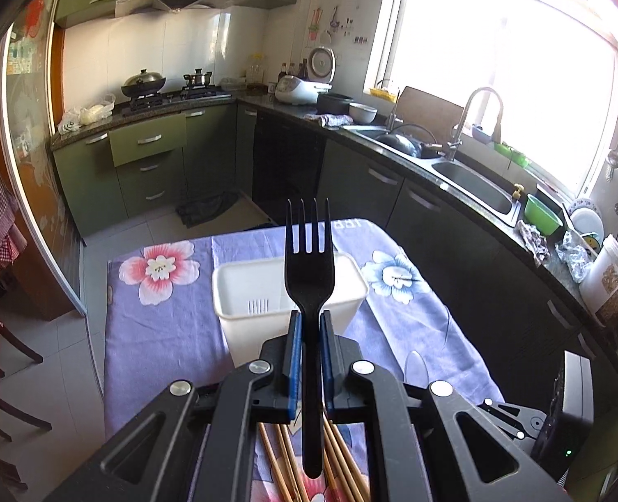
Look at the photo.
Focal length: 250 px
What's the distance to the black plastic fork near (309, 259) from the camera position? 132mm
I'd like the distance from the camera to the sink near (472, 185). 946mm
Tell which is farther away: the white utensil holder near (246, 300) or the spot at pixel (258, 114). the spot at pixel (258, 114)
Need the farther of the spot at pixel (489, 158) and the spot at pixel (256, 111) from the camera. the spot at pixel (256, 111)
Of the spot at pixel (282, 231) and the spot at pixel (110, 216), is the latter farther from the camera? yes
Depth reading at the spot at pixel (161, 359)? 294mm
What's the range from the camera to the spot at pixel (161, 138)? 1202mm
